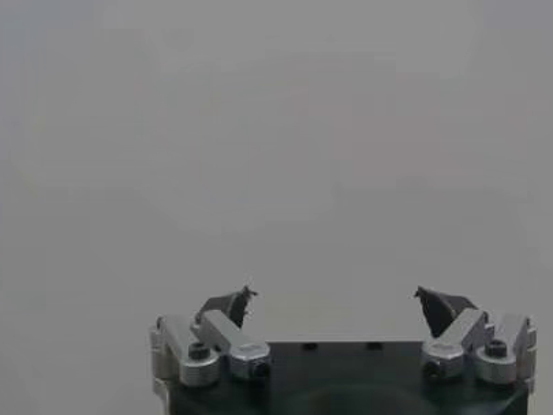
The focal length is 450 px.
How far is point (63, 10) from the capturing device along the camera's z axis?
27.20 inches

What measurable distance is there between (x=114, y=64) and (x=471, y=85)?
21.41 inches

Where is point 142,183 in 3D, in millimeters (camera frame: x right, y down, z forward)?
(-195, -35, 675)

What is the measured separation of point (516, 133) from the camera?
0.678 metres

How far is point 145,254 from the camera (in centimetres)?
67.4

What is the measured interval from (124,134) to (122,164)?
4.4cm

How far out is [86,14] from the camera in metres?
0.688

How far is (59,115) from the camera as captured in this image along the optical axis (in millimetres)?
686

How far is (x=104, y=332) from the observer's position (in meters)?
0.676

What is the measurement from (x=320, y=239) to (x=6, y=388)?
506mm

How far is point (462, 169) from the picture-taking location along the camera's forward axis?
67.1cm

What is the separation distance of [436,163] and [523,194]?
145 mm

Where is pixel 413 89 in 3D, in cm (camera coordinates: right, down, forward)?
(20.9, -18.0, 67.1)

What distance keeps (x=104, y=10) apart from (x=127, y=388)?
22.01 inches

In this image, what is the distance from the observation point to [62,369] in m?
0.680

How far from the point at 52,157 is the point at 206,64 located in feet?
0.870

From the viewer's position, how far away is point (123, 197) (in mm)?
677

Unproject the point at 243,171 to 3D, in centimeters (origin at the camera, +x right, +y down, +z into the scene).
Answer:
(-4.7, -5.3, 66.9)
